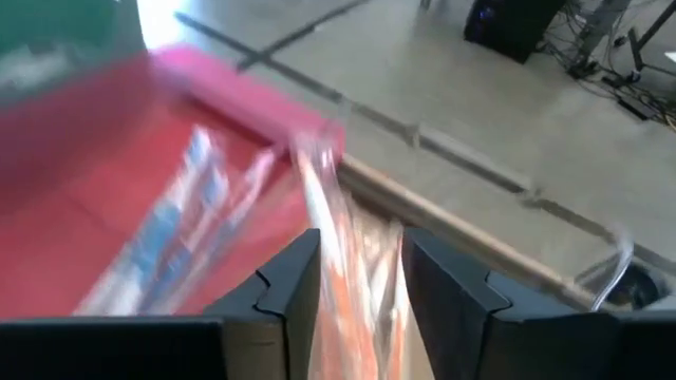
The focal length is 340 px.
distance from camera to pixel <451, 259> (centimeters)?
8 centimeters
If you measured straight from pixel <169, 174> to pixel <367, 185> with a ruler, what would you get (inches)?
6 inches
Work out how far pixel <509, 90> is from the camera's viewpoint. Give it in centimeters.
201 centimeters
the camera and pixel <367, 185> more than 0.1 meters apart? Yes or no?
Yes
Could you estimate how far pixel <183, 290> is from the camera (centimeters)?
22 centimeters
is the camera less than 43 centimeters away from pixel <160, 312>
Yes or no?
Yes
